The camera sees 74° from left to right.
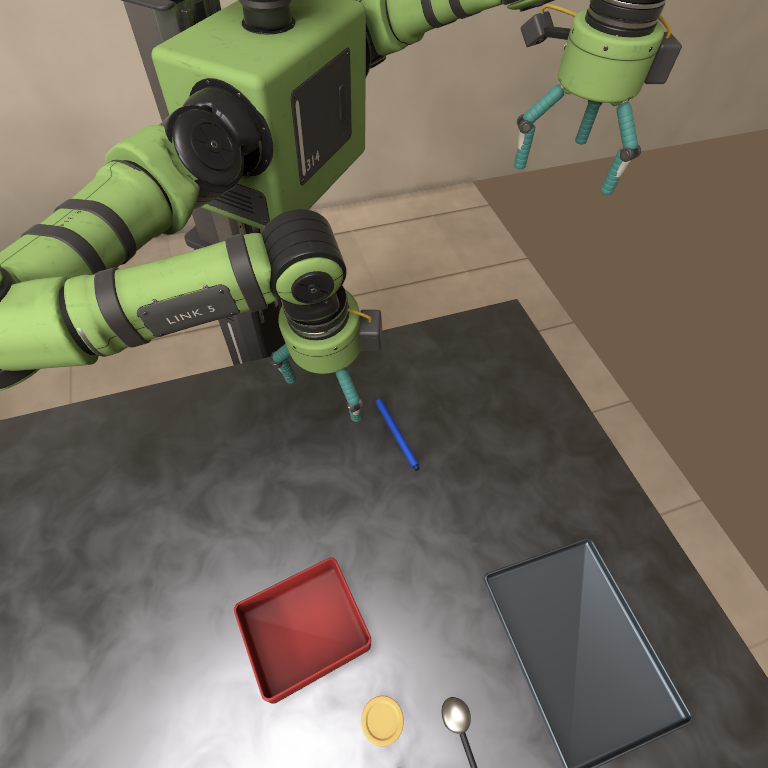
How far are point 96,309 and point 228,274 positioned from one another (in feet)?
0.34

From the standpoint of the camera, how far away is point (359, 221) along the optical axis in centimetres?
240.2

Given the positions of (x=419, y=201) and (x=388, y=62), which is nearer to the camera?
(x=388, y=62)

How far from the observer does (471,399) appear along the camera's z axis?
82.7 centimetres

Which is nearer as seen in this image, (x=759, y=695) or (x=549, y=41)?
(x=759, y=695)

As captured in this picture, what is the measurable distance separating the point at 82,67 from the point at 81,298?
5.956 feet

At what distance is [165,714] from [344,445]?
0.39 m

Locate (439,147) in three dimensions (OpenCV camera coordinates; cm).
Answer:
(25.9, -110.5, 239.4)

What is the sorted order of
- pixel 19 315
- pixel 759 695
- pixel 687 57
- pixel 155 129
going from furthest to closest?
pixel 687 57 → pixel 759 695 → pixel 155 129 → pixel 19 315

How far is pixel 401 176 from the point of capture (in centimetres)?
245.2

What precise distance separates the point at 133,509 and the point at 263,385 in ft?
0.85

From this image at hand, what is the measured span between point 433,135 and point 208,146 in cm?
201.1

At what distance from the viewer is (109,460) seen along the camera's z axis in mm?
744

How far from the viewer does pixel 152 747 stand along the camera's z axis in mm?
554

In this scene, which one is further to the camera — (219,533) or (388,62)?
(388,62)

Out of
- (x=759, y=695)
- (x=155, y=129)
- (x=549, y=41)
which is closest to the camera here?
(x=155, y=129)

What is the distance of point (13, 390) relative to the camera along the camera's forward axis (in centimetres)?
180.6

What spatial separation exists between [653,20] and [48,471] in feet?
2.92

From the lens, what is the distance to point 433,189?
2.56 meters

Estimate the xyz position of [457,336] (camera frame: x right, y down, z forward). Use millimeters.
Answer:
(129, -84, 902)

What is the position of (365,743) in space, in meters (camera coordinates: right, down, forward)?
(-0.020, 0.394, 0.562)

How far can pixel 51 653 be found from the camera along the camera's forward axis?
601mm

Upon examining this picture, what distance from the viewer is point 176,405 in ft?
2.63
